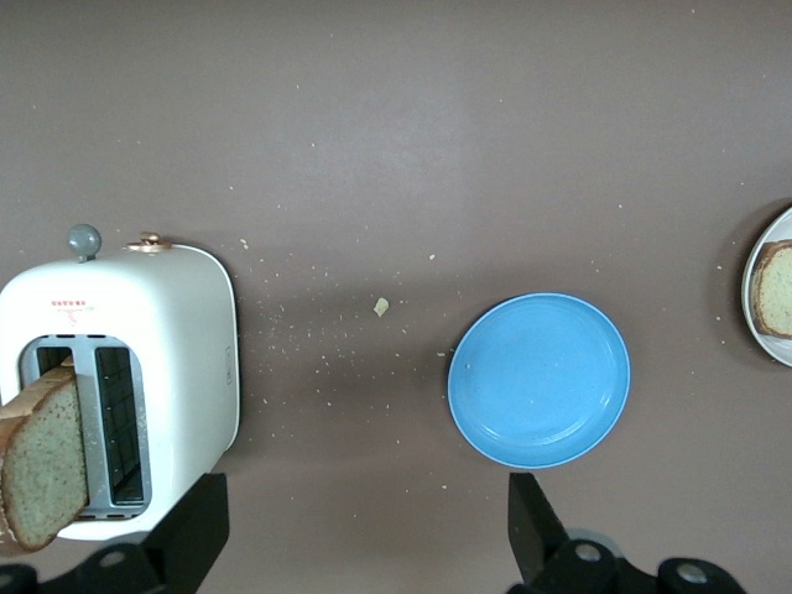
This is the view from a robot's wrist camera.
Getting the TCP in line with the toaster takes 0.177 m left and 0.037 m up.
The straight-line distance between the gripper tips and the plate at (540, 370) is 0.399 m.
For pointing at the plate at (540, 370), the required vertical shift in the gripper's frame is down.
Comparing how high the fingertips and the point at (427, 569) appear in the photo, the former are higher.
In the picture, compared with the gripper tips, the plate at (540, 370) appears higher.
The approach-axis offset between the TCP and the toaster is 0.184 m.
